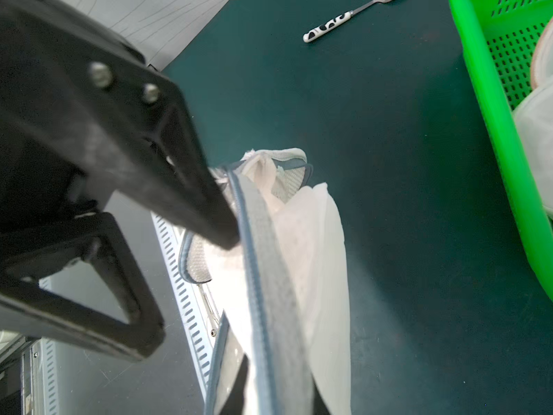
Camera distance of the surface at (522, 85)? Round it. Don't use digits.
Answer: twenty-eight centimetres
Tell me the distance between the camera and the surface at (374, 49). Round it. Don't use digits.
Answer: thirty-seven centimetres
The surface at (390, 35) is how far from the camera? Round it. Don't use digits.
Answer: thirty-seven centimetres
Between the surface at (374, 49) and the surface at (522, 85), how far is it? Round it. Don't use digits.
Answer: nineteen centimetres
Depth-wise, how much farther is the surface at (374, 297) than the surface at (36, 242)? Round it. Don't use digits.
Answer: twenty-one centimetres
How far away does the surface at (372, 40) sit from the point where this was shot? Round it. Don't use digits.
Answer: thirty-eight centimetres
